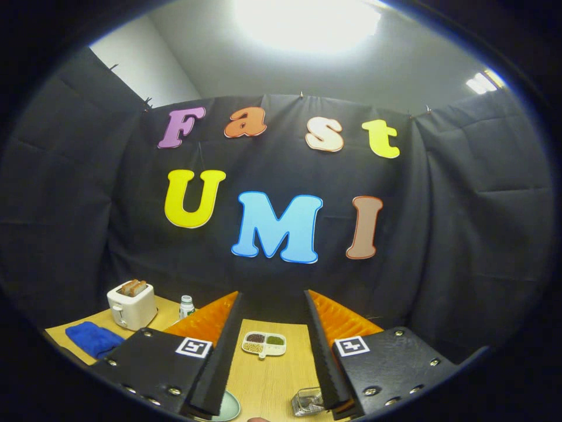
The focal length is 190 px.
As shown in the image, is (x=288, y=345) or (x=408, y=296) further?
(x=408, y=296)

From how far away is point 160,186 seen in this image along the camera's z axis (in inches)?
33.73

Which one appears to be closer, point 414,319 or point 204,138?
point 414,319

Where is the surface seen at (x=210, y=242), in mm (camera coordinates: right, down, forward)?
(-304, 153, 779)

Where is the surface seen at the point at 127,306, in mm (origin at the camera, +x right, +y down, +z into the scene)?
(-490, 343, 388)

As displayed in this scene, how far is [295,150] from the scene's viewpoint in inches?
32.39

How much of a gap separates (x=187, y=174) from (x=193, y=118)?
0.430 metres

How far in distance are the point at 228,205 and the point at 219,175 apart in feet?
0.551

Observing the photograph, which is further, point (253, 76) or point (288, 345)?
point (253, 76)

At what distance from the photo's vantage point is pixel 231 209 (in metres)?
0.797

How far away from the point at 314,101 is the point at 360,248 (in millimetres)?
892

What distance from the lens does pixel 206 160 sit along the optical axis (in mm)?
856

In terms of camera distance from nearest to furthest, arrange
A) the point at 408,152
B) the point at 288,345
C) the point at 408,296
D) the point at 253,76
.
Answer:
the point at 288,345, the point at 408,296, the point at 408,152, the point at 253,76

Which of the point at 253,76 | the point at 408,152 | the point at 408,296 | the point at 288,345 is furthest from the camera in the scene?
the point at 253,76

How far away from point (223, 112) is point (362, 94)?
6.487 ft

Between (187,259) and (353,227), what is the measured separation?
74.6 centimetres

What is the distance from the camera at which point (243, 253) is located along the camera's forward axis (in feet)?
2.461

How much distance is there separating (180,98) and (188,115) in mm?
1808

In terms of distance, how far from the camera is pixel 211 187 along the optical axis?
2.696ft

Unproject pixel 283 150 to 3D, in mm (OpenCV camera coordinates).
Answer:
(10, -314, 827)

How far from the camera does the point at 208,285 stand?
745mm

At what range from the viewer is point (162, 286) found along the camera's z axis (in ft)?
2.495

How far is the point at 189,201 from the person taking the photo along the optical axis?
828mm
